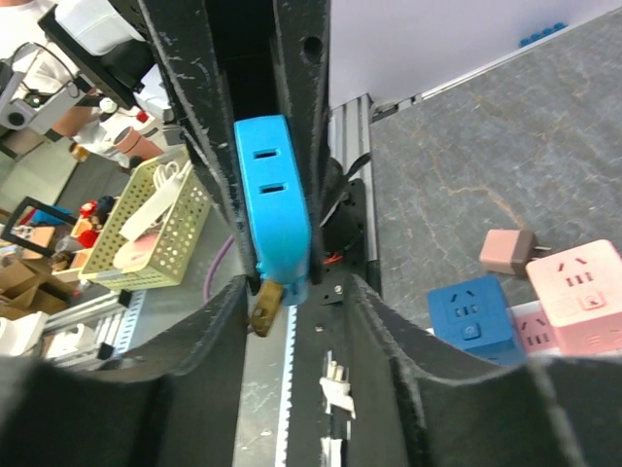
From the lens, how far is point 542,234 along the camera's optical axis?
43.7cm

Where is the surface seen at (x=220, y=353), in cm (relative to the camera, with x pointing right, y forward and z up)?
(-2.0, 9.0, -2.6)

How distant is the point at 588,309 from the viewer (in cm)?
29.3

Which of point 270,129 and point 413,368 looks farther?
point 270,129

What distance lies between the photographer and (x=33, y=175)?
4425 mm

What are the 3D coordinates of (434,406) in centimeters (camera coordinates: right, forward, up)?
(1.4, 4.8, -2.0)

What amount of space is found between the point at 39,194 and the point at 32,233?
80.78 inches

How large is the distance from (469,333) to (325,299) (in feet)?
0.764

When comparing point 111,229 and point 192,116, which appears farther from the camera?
point 111,229

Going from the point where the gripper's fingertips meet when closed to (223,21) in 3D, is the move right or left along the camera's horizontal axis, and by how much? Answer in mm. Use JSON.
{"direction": "left", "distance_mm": 26}

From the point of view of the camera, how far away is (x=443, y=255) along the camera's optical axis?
48.7 centimetres

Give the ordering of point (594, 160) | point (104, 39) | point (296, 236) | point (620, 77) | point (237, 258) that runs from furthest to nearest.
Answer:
point (237, 258), point (620, 77), point (594, 160), point (104, 39), point (296, 236)

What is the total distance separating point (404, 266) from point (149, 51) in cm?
38.6

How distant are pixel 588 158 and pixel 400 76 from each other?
362 mm

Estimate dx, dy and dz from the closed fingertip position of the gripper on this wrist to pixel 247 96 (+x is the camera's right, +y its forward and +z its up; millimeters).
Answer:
(-20, 17, 71)

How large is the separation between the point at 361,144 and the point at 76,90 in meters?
0.488

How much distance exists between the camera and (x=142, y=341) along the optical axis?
2.295 feet

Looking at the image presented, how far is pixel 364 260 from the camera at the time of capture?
1.757ft

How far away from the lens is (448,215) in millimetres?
515

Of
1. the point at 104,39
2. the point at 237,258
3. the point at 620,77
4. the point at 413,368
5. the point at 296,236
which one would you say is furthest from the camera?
the point at 237,258

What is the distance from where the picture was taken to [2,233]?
1384mm

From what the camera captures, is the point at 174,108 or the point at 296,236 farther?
the point at 174,108

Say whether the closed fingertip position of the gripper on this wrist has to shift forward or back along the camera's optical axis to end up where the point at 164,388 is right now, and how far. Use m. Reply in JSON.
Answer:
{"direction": "back", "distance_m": 0.096}

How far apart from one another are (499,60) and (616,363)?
724 mm

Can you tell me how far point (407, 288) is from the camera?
48.8cm

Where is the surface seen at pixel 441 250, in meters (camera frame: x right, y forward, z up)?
(0.151, 0.491, -0.020)

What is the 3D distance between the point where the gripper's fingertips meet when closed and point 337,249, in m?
0.405
